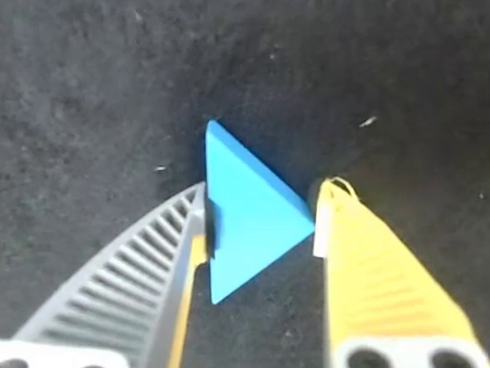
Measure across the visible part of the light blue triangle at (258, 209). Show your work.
Real span ≈ 2.1 cm
Edge pixels: (211, 211), (308, 207)
Span in the image = √((308 - 211)² + (211 - 207)²) = 97 px
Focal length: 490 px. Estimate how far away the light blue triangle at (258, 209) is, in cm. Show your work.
Depth = focal length × real span / span in the image = 490 × 2.1 / 97 = 10.6 cm
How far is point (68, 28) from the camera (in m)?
0.09
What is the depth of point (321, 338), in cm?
13.1
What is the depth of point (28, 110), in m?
0.10
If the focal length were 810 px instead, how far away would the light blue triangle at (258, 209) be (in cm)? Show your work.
Depth = focal length × real span / span in the image = 810 × 2.1 / 97 = 17.5 cm
